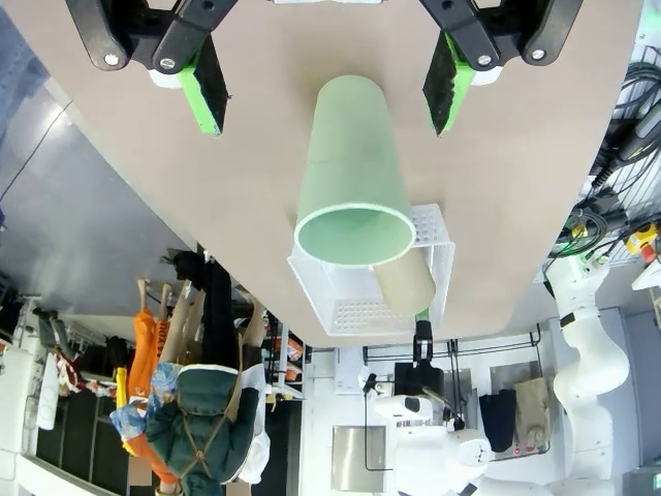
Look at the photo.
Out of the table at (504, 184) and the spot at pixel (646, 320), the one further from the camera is the spot at pixel (646, 320).
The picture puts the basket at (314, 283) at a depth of 58.7cm.
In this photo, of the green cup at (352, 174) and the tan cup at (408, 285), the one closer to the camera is the green cup.
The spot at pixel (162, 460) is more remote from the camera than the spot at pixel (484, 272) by 99.4cm.
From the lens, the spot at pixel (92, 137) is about 149.8cm away.
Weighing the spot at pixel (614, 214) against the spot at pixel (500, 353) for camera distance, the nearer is the spot at pixel (614, 214).
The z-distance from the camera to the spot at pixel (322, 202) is 24.0cm.
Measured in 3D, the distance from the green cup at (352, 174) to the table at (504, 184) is 29.4cm.
